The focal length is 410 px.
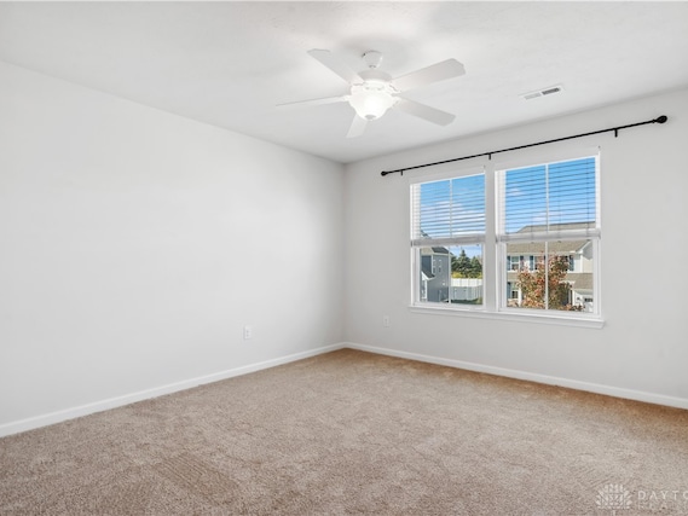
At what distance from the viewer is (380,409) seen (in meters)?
3.09

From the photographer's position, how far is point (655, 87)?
3035 mm

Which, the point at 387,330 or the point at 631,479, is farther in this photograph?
the point at 387,330

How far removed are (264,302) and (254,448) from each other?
1.99 meters

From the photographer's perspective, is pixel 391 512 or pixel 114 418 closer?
pixel 391 512

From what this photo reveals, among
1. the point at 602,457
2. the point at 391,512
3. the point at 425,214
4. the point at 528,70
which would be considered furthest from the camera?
the point at 425,214

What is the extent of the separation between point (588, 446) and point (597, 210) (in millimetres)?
1972

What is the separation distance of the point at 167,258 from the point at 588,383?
3.73 meters

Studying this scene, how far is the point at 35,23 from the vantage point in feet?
7.30

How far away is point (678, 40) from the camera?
2400 mm

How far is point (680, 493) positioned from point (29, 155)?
13.8ft

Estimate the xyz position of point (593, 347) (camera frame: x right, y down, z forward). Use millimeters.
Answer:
(2100, 755, 3462)

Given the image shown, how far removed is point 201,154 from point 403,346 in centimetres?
296

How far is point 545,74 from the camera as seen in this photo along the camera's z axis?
282 cm

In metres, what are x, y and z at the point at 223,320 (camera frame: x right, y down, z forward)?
(-1.15, 0.60, 3.91)

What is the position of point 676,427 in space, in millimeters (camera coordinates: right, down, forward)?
(2197, 1119, 2714)

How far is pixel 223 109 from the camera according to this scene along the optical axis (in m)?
3.43

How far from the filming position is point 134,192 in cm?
327

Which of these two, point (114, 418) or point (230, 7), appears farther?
point (114, 418)

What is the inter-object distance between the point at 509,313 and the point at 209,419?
2821 millimetres

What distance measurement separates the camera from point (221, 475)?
7.03 feet

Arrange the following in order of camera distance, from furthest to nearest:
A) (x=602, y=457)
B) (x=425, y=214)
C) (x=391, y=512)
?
1. (x=425, y=214)
2. (x=602, y=457)
3. (x=391, y=512)

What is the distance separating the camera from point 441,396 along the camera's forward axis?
3357mm
